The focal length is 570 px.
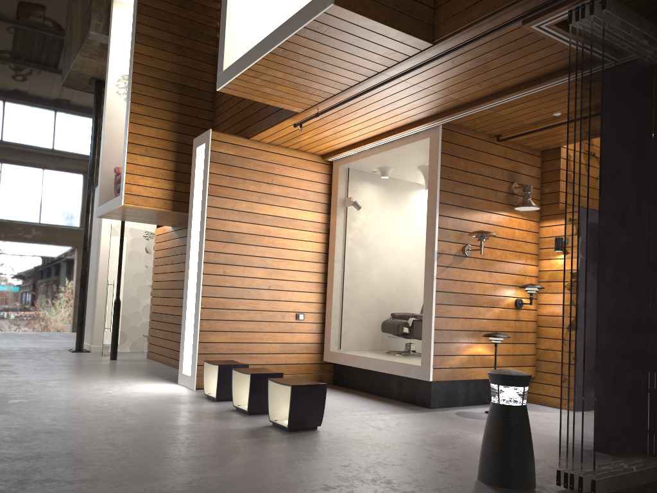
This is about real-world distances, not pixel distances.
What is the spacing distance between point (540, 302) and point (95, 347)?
7819 millimetres

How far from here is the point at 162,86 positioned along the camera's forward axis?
301 inches

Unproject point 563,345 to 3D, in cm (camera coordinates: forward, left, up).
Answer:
(349, -144, -43)

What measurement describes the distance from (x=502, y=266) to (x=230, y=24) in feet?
12.7

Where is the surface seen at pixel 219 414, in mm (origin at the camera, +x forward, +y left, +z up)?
(5243, 1009, -1286)

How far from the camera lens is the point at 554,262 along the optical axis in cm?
671

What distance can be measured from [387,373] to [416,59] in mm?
3609

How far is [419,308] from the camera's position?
8.31 m

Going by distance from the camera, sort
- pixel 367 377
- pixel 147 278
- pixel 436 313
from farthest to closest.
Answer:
pixel 147 278 → pixel 367 377 → pixel 436 313

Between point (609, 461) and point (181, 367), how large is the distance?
16.5 feet

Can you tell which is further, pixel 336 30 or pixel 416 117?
pixel 416 117

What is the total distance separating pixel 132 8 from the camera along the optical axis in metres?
8.89

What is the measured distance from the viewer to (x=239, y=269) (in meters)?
6.94

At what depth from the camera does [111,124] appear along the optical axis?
868 cm

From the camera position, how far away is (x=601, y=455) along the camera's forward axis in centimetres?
330

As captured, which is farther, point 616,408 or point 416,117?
point 416,117

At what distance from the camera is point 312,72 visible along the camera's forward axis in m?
4.94

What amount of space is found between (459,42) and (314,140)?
2958 mm

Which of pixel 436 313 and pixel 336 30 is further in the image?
pixel 436 313

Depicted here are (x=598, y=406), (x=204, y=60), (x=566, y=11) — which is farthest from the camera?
(x=204, y=60)

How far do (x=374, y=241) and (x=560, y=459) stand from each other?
4.77 m

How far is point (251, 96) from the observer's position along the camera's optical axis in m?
5.59

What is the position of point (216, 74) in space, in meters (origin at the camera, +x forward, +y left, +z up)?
(8.08, 1.59, 2.85)
